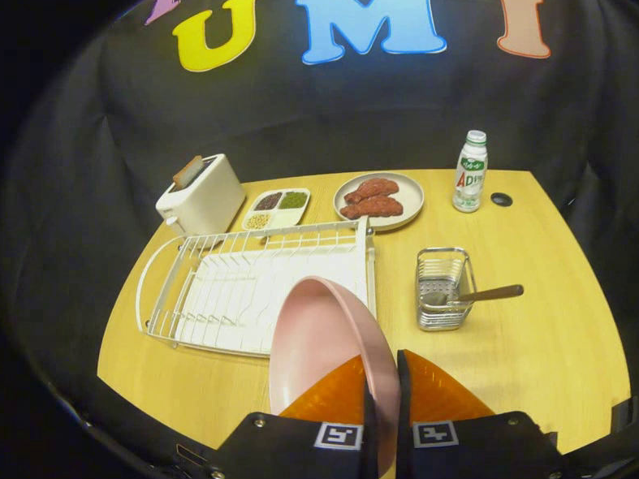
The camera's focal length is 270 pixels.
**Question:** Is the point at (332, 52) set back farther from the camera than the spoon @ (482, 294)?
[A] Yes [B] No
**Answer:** A

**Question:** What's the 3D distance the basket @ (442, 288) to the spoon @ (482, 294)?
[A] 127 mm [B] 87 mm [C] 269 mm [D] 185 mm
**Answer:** A

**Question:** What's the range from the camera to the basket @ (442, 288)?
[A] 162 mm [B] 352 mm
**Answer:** B

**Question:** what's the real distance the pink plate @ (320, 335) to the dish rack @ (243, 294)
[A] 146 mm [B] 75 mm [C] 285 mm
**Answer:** C

